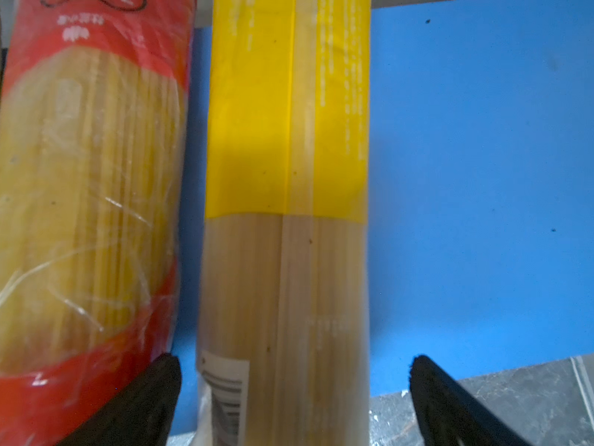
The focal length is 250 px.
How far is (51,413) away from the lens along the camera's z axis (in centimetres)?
7.4

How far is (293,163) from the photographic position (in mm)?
107

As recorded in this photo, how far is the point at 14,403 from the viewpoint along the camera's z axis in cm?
7.4

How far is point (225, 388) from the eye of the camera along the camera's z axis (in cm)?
9.0

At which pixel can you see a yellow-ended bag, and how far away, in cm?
(286, 193), 10.4 cm

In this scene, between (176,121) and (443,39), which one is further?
(443,39)

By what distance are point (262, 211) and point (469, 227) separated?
11.2 cm

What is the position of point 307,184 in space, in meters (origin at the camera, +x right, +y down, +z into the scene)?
(0.004, -0.015, 0.106)

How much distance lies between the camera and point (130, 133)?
0.104m

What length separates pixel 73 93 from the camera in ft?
0.326

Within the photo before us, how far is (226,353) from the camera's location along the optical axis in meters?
0.093

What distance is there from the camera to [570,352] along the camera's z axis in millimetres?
130

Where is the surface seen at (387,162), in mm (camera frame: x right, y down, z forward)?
(50, -31, 137)

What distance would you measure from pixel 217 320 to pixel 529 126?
19.2 centimetres

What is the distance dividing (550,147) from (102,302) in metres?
0.230

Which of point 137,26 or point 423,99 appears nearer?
point 137,26

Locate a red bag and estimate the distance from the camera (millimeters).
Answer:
(81, 193), 93 millimeters

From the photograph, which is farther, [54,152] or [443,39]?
[443,39]

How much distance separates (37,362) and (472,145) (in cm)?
20.7
